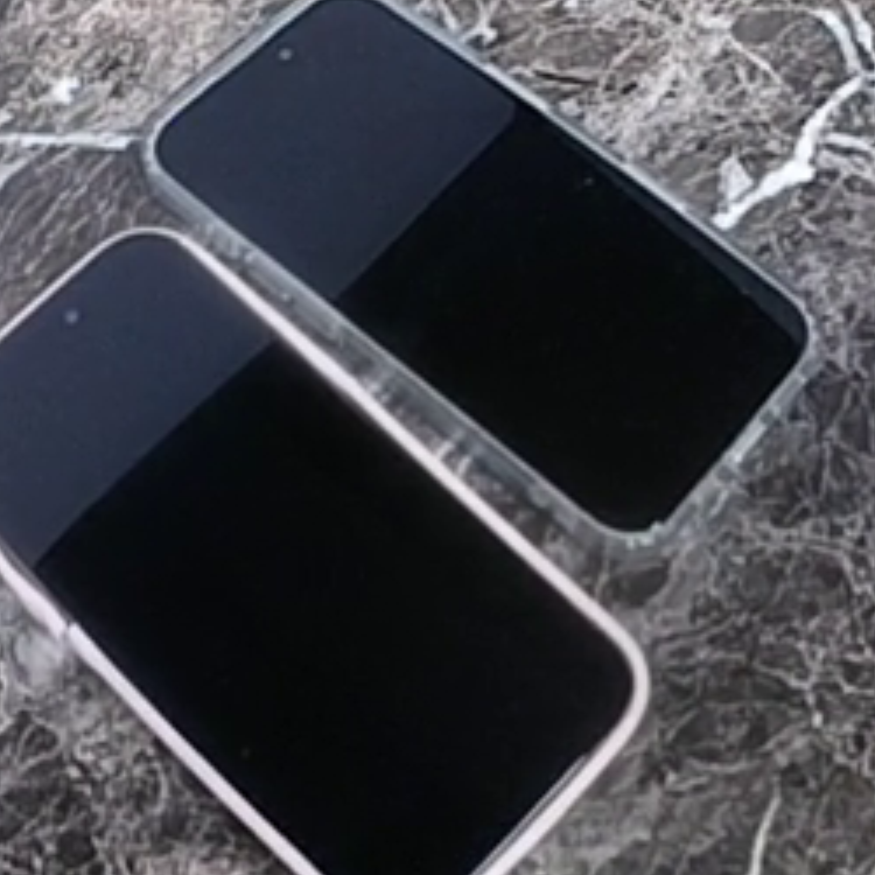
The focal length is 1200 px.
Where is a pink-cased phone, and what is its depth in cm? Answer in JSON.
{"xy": [274, 575], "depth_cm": 22.7}
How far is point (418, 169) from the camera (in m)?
0.263
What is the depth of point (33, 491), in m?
0.228
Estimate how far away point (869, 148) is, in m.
0.285
